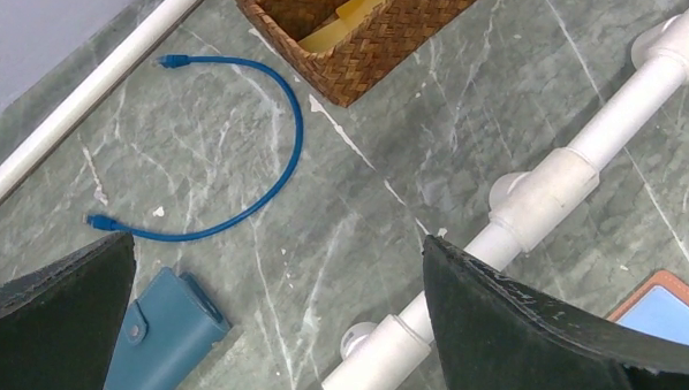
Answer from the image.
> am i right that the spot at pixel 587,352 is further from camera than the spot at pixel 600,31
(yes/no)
No.
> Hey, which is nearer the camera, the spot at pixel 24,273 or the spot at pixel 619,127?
spot at pixel 619,127
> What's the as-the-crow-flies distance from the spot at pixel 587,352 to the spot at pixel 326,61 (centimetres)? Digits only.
34
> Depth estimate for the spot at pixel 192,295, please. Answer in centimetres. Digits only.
39
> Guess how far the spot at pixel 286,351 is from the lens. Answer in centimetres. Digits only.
38
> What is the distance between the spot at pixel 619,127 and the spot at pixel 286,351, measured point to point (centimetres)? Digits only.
28
